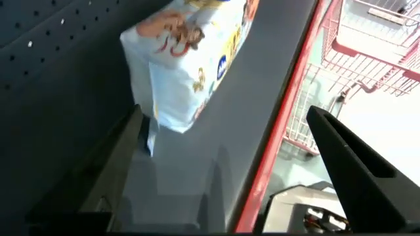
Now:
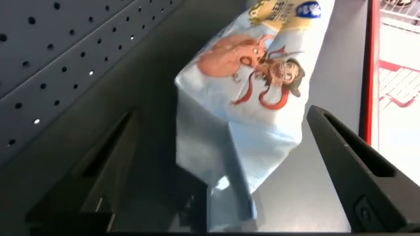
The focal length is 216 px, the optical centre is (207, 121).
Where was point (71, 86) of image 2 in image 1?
[54, 48]
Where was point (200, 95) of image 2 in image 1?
[135, 48]
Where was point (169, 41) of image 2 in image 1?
[140, 16]
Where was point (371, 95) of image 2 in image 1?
[299, 68]
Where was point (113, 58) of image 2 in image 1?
[91, 27]
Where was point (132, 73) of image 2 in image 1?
[106, 41]
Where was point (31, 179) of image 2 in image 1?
[23, 114]
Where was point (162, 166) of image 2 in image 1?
[124, 110]
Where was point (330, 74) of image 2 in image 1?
[267, 49]
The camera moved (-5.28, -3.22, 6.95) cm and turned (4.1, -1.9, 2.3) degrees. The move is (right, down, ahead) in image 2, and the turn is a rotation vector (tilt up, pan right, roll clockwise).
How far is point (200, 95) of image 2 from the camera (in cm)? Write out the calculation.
Match in image 1: (135, 48)
Lens distortion: small
Without the rotation = (135, 48) rotated by (-4.1, 1.9, -2.3) degrees = (142, 68)
Shift in x = 142 − 200 = -58 px
Pixels from centre = 142 − 207 = -65 px
Depth = (focal length × move right − pixels from centre × move ahead) ÷ shift = (216 × (-5.28) − (-65) × 6.95) ÷ (-58) = (-1140.48 − (-451.75)) ÷ (-58) = -688.73 ÷ (-58) = 11.9 cm
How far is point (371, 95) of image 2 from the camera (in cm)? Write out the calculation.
Match in image 1: (299, 68)
Lens distortion: small
Without the rotation = (299, 68) rotated by (-4.1, 1.9, -2.3) degrees = (304, 80)
Shift in x = 304 − 371 = -67 px
Pixels from centre = 304 − 207 = 97 px
Depth = (focal length × move right − pixels from centre × move ahead) ÷ shift = (216 × (-5.28) − 97 × 6.95) ÷ (-67) = (-1140.48 − 674.15) ÷ (-67) = -1814.63 ÷ (-67) = 27.1 cm
